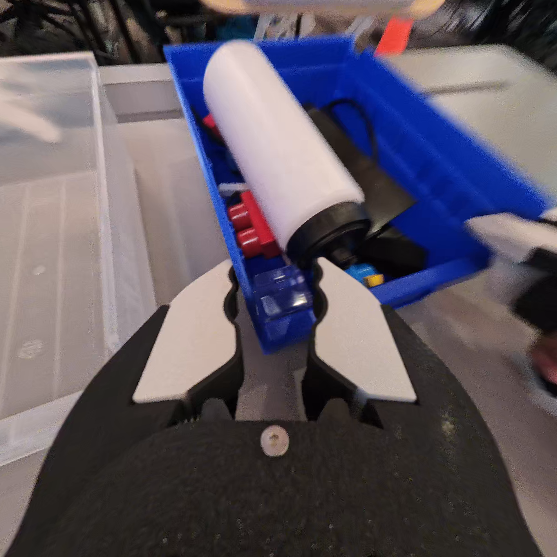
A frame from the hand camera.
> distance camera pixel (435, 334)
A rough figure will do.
approx. 21 centimeters
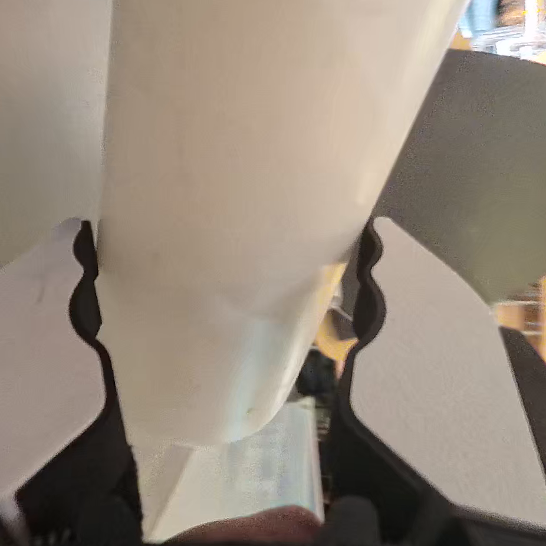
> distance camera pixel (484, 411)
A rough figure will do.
approx. 8 centimeters
